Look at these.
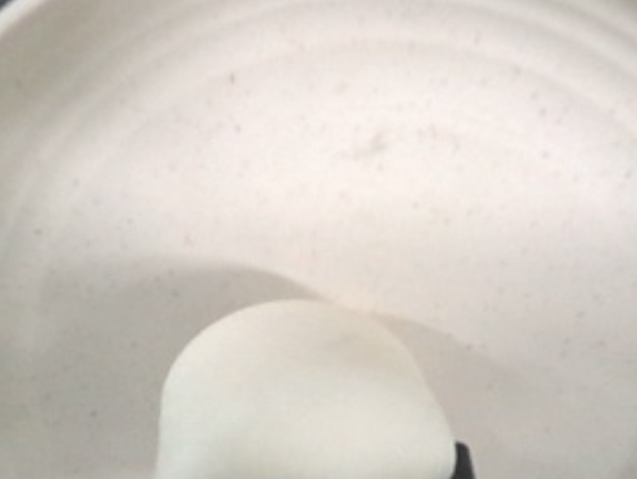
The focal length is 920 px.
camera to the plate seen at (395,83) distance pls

0.165 m

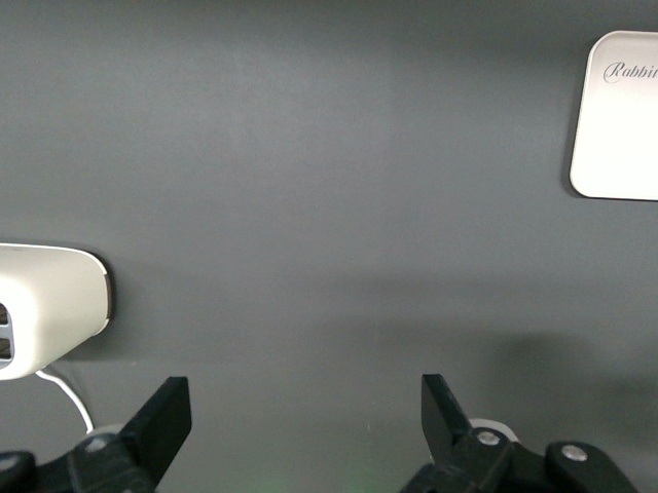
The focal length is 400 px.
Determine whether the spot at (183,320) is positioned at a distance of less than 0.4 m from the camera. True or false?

False

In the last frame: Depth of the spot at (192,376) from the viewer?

0.633 m

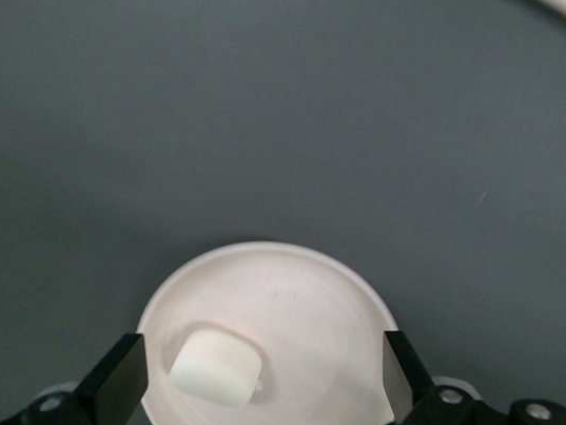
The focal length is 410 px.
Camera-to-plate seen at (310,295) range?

0.313 m

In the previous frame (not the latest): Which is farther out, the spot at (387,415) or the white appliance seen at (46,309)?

The spot at (387,415)

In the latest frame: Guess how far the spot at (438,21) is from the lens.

0.273 m

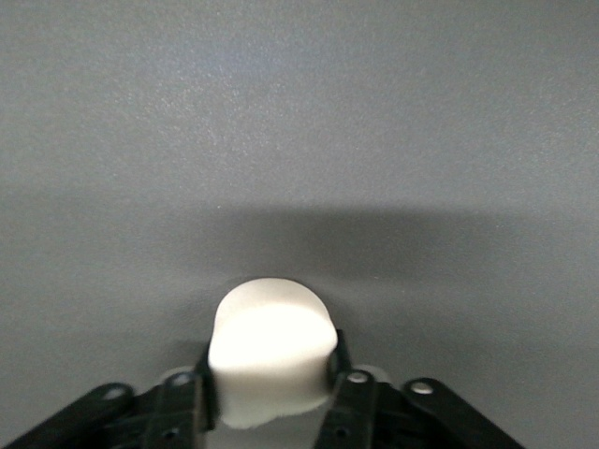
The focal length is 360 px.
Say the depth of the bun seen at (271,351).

0.123 m

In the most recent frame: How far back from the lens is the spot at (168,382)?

0.117 m

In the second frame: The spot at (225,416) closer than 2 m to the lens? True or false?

True

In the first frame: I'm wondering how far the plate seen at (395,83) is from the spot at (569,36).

0.032 m

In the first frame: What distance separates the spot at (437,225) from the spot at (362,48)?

0.037 m

